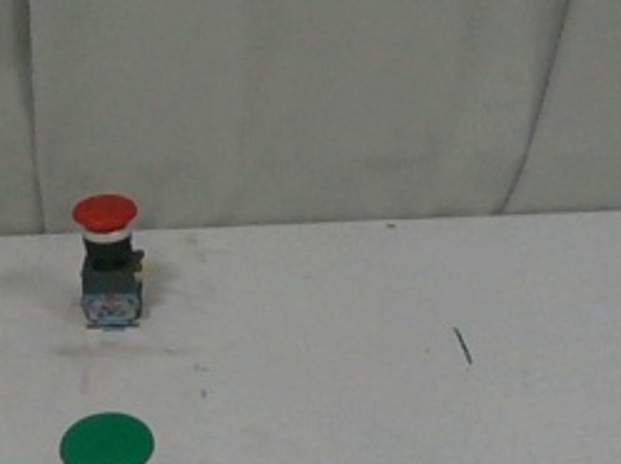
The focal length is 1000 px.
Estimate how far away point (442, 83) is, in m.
0.647
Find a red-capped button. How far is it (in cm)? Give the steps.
Pixel: (103, 215)
Edge pixels: (73, 214), (135, 214)
Apparent size = 135 - 73 = 62 px
True size ≈ 3.6 cm
Depth = focal length × true size / apparent size = 1000 × 3.6 / 62 = 58.1 cm
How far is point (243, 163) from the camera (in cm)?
68.0
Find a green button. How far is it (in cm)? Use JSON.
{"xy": [108, 447], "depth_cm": 39.5}
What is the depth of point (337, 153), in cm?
67.7
